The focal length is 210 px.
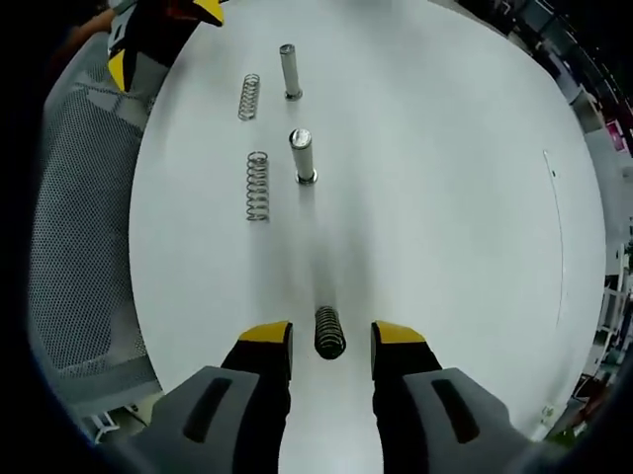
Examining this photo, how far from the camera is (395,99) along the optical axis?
167 millimetres

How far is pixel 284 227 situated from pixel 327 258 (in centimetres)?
3.9

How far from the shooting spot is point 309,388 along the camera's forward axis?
0.453 feet

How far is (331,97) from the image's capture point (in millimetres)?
165

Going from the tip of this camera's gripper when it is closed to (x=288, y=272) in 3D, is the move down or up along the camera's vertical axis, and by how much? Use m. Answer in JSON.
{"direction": "up", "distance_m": 0.034}

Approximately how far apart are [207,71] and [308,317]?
29.6 cm

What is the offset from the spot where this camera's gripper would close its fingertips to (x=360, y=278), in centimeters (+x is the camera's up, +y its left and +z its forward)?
(2.9, -2.2, 2.3)

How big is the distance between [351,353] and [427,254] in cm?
9.8

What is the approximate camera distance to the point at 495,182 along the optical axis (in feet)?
0.530

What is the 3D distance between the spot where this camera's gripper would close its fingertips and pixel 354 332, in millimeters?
29

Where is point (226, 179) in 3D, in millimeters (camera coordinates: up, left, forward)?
(45, 80, 155)

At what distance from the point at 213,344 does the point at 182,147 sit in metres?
0.184

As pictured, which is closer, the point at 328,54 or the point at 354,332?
the point at 354,332

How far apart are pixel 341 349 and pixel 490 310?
0.164 metres

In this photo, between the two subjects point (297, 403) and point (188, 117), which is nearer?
point (297, 403)

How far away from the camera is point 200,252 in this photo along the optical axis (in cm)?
14.8

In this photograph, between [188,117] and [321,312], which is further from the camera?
[188,117]

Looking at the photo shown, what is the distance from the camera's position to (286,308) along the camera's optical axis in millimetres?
145

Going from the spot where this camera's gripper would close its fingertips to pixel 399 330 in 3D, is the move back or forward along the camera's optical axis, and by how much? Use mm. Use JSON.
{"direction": "back", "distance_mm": 36}

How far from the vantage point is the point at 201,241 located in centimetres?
14.9

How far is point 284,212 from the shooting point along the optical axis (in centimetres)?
15.3

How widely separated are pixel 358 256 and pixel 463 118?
195 mm

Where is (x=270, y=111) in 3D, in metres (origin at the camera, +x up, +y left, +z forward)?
(0.111, 0.049, 0.162)

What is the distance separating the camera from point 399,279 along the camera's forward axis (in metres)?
0.149

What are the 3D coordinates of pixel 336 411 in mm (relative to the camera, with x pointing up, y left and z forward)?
(-157, -11, 135)
